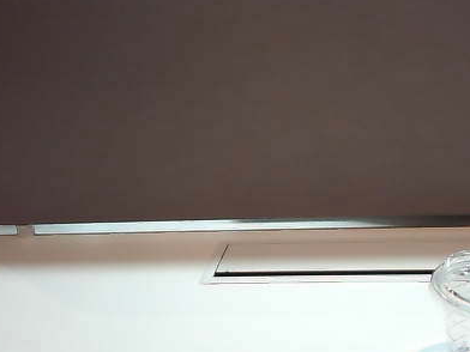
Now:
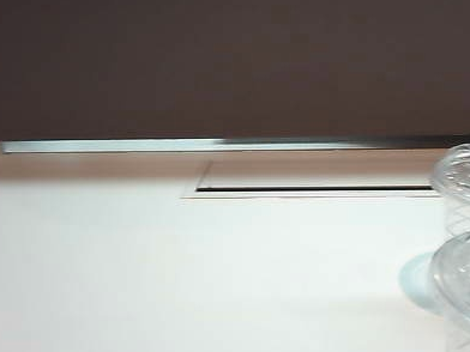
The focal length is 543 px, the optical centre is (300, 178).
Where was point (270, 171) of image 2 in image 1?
[283, 253]
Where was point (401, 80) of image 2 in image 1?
[406, 165]
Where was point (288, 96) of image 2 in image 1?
[300, 180]
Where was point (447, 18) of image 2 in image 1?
[448, 109]
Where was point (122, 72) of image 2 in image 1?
[145, 161]
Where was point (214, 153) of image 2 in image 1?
[232, 233]
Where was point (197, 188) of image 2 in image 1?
[215, 272]
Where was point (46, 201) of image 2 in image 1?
[72, 288]
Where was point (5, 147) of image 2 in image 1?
[35, 229]
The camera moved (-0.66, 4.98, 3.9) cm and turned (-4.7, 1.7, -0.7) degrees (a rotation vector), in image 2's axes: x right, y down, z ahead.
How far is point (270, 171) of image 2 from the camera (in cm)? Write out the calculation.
In image 1: (283, 253)
Lens distortion: small
Corrected for the turn = (283, 253) rotated by (4.7, -1.7, 0.7) degrees = (266, 208)
Disparity in y = 208 - 171 = 37 px
Pixels from centre = 208 - 178 = 30 px
Depth = (focal length * move down - pixels from centre * move ahead) / disparity = (543 * 4.98 - 30 * 3.9) / 37 = (2704.14 - 117) / 37 = 2587.14 / 37 = 69.9 cm
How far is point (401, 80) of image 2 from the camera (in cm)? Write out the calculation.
In image 1: (406, 165)
Lens distortion: small
Corrected for the turn = (406, 165) rotated by (4.7, -1.7, 0.7) degrees = (390, 122)
Disparity in y = 122 - 80 = 42 px
Pixels from centre = 122 - 178 = -56 px
Depth = (focal length * move down - pixels from centre * move ahead) / disparity = (543 * 4.98 - (-56) * 3.9) / 42 = (2704.14 - (-218.4)) / 42 = 2922.54 / 42 = 69.6 cm
